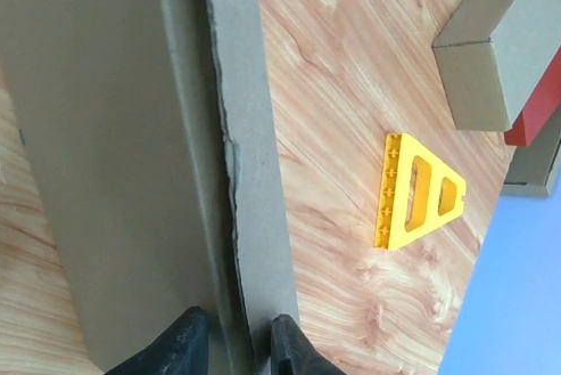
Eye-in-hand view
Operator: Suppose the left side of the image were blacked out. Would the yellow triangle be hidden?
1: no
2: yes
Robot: 1
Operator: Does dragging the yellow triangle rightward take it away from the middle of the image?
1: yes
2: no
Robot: 1
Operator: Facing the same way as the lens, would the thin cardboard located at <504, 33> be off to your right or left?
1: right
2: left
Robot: 1
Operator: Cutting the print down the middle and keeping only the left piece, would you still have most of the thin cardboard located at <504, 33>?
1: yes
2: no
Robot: 2
